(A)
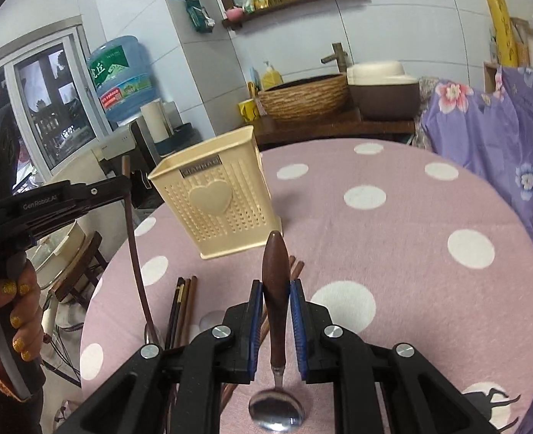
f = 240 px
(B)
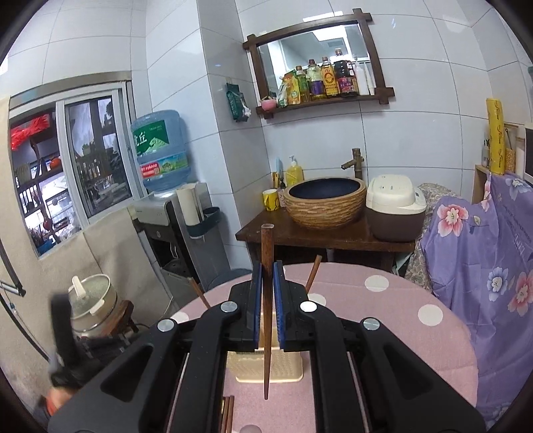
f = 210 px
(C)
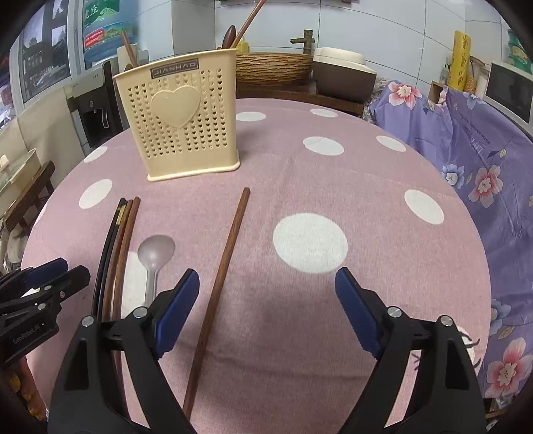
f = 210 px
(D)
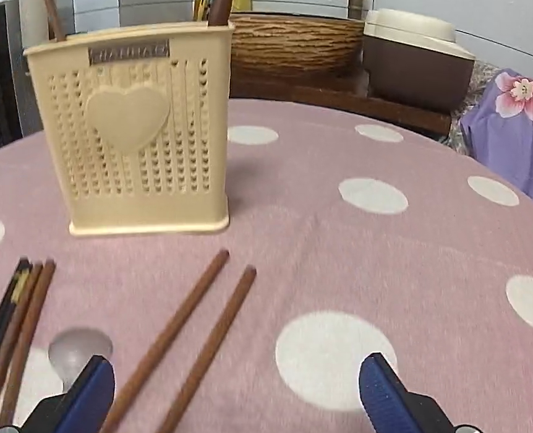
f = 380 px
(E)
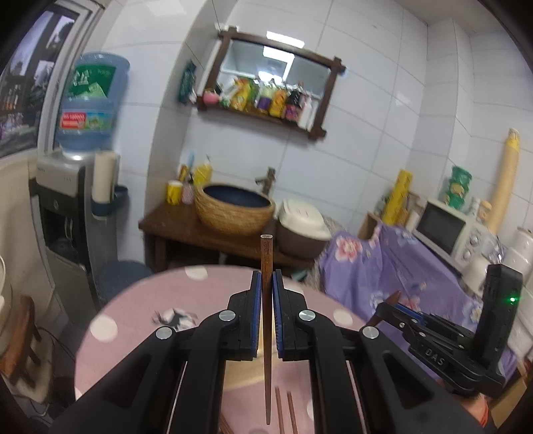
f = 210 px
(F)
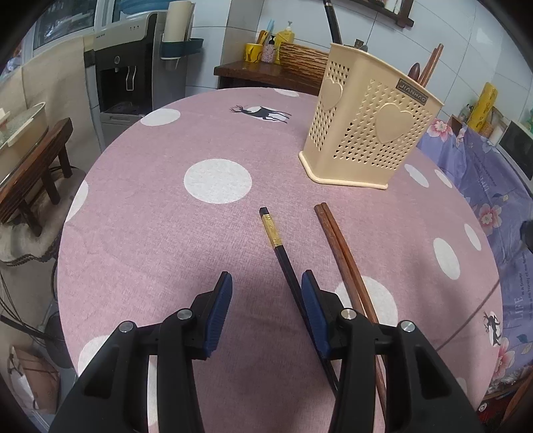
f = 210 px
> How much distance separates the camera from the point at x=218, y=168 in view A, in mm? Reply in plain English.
The range from the camera to the point at x=218, y=168 in view A is 268 mm.
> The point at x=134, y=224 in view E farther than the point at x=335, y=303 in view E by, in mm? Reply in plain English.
Behind the point at x=335, y=303 in view E, at a greater camera distance, sits the point at x=134, y=224 in view E, by 179 mm.
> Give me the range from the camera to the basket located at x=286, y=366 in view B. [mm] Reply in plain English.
The basket located at x=286, y=366 in view B is at a depth of 266 mm.
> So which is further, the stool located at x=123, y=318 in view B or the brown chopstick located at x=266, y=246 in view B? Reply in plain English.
Of the stool located at x=123, y=318 in view B and the brown chopstick located at x=266, y=246 in view B, the one farther from the camera is the stool.
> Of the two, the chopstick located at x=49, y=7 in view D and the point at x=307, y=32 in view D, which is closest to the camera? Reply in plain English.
Between the chopstick located at x=49, y=7 in view D and the point at x=307, y=32 in view D, the one more in the foreground is the chopstick located at x=49, y=7 in view D.
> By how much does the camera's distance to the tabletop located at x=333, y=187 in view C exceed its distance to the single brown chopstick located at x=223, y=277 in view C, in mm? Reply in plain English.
The additional distance from the camera to the tabletop located at x=333, y=187 in view C, beyond the single brown chopstick located at x=223, y=277 in view C, is 85 mm.
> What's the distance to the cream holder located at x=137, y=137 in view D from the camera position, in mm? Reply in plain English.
The camera sees the cream holder located at x=137, y=137 in view D at a depth of 246 mm.
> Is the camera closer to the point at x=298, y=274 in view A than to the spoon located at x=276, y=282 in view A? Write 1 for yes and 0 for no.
0
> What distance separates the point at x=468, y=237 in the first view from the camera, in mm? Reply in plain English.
In camera coordinates, the point at x=468, y=237 in the first view has a depth of 222 mm.
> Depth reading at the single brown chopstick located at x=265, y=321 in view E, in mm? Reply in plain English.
The single brown chopstick located at x=265, y=321 in view E sits 121 mm from the camera.
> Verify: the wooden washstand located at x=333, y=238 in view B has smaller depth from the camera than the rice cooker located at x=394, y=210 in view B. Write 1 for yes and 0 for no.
0
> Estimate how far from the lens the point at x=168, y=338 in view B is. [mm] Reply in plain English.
The point at x=168, y=338 in view B has a depth from the camera of 53 mm.
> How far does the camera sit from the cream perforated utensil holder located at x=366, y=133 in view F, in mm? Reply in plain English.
The image puts the cream perforated utensil holder located at x=366, y=133 in view F at a depth of 178 mm.
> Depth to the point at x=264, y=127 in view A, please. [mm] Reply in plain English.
Seen from the camera, the point at x=264, y=127 in view A lies at a depth of 904 mm.
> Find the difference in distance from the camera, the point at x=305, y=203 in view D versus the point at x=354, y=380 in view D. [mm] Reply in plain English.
Taking the point at x=354, y=380 in view D as the reference, the point at x=305, y=203 in view D is farther away by 153 mm.
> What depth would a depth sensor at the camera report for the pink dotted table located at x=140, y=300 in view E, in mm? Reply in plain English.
The distance from the camera to the pink dotted table located at x=140, y=300 in view E comes out to 411 mm.
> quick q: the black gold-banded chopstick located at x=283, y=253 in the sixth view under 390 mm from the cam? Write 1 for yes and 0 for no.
1
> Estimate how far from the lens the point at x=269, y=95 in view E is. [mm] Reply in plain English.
By my estimate, the point at x=269, y=95 in view E is 930 mm from the camera.
